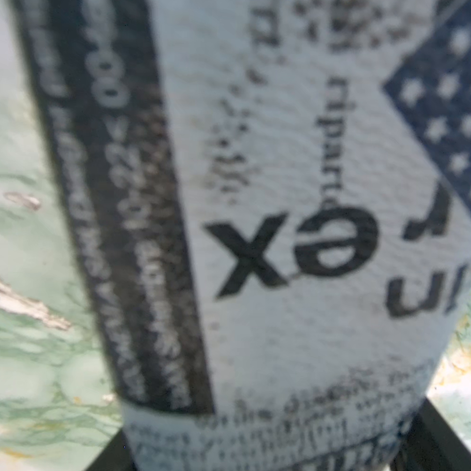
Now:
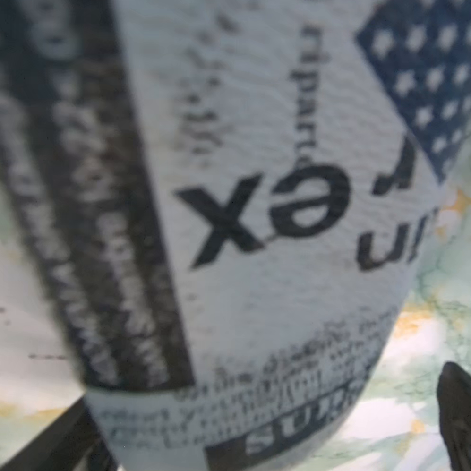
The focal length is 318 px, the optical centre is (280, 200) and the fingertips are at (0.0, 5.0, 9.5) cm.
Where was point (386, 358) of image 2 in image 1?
[463, 396]
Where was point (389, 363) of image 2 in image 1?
[465, 400]
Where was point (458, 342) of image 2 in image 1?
out of view
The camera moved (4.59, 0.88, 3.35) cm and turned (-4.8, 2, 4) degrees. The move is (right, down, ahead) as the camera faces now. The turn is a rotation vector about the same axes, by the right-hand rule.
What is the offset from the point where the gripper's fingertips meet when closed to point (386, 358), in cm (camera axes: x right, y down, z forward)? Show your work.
Same point in image 1: (463, 396)
Lens distortion: small
Without the rotation = (463, 396) rotated by (4.8, -2, -4) degrees = (452, 346)
Shift in x = 452 - 386 = 66 px
Pixels from centre = 452 - 280 = 172 px
Depth = (focal length * move right - pixels from centre * move ahead) / shift = (318 * 4.59 - 172 * 3.35) / 66 = (1459.62 - 576.2) / 66 = 883.42 / 66 = 13.4 cm
Right of the camera: about 4.5 cm
Down from the camera: about 6.3 cm
Offset = (right, down, depth) - fingertips = (4.5, 6.3, 13.4) - (0.0, 5.0, 9.5) = (4.5, 1.3, 3.9) cm
Would closing now pinch that exact spot? no
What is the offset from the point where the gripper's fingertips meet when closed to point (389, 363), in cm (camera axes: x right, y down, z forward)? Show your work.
Same point in image 1: (465, 400)
Lens distortion: small
Without the rotation = (465, 400) rotated by (4.8, -2, -4) degrees = (454, 349)
Shift in x = 454 - 389 = 65 px
Pixels from centre = 454 - 280 = 174 px
Depth = (focal length * move right - pixels from centre * move ahead) / shift = (318 * 4.59 - 174 * 3.35) / 65 = (1459.62 - 582.9) / 65 = 876.72 / 65 = 13.5 cm
Right of the camera: about 4.6 cm
Down from the camera: about 6.5 cm
Offset = (right, down, depth) - fingertips = (4.6, 6.5, 13.5) - (0.0, 5.0, 9.5) = (4.6, 1.5, 4.0) cm
Would closing now pinch that exact spot? no
